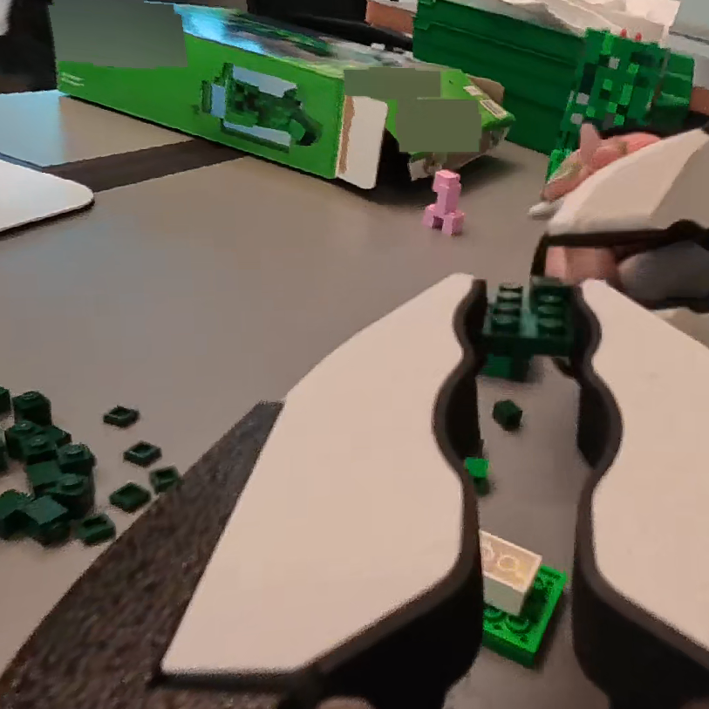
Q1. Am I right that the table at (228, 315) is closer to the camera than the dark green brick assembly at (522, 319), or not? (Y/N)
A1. N

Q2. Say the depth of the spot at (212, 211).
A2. 46.3 centimetres

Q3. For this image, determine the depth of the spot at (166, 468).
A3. 24.7 centimetres

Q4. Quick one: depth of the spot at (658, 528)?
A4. 7.1 centimetres

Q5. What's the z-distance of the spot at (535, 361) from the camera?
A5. 34.0 centimetres

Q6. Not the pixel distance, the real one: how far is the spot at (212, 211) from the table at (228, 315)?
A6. 13.5 centimetres

